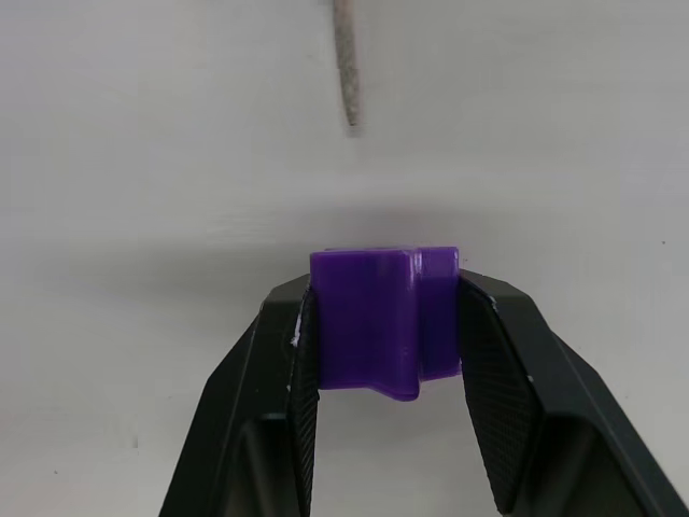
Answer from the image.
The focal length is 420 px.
### Does pixel 463,369 fall at a range of less than 54 mm from the camera? Write 1 for yes and 0 for no.
0

### Find which of pixel 304,135 and pixel 276,361 lies farther from the camera.
pixel 304,135

### Tell me how far it is between pixel 304,135 and pixel 279,339. Answer in mm. Leave out the unit.
59

### How far away does pixel 242,195 sit from the point where this was shot? Answer in mm. Leave out the unit.
107

### Can you tell how far pixel 425,246 is from the camera? Answer in mm. Leave out the unit.
108

### Camera-to-pixel 279,339 range? Answer in mm. Leave out the unit.
68

